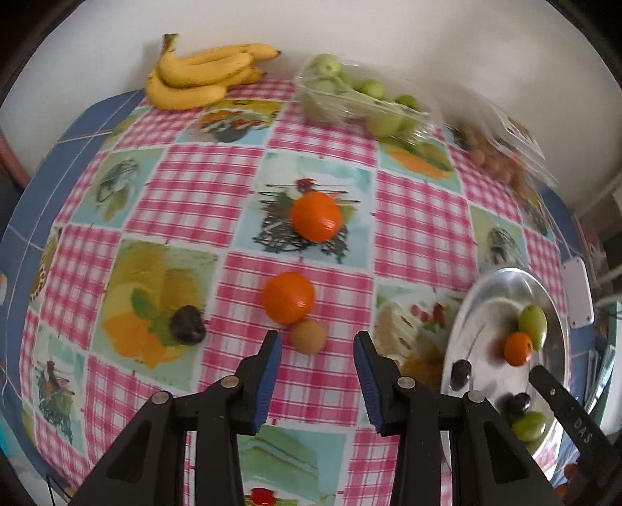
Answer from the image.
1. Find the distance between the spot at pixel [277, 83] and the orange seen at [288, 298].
35.8 cm
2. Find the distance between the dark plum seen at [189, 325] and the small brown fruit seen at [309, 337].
8.4 cm
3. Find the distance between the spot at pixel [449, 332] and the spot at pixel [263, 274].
17.0 cm
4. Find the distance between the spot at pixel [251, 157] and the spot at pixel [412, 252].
18.8 cm
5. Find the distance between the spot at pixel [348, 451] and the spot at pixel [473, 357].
14.1 cm
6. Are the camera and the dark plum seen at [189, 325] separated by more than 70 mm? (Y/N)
Y
